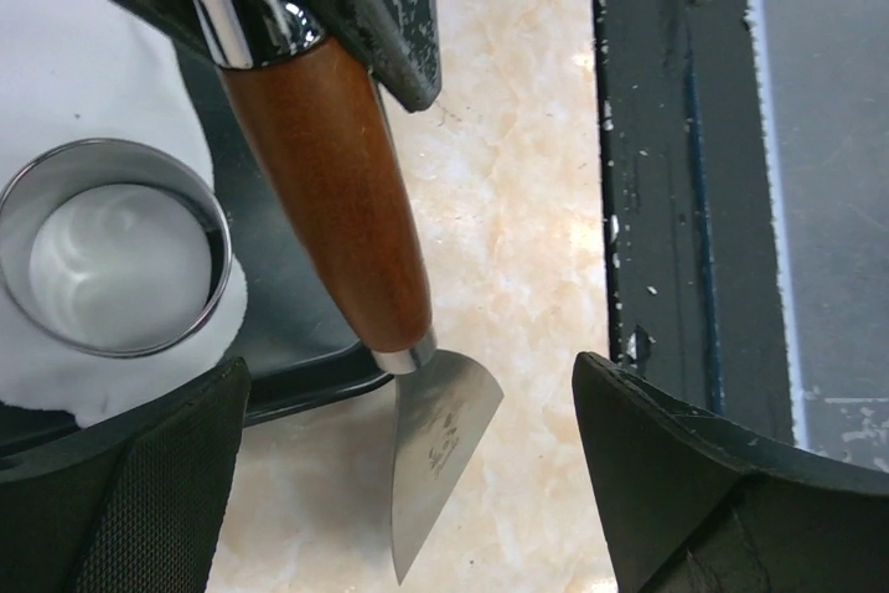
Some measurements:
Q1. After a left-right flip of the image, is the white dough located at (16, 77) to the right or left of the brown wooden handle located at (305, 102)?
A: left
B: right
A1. B

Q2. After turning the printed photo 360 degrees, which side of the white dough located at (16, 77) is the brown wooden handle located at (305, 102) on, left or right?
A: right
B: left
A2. A

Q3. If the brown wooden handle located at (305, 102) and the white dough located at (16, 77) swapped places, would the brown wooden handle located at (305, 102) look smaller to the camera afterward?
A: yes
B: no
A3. A

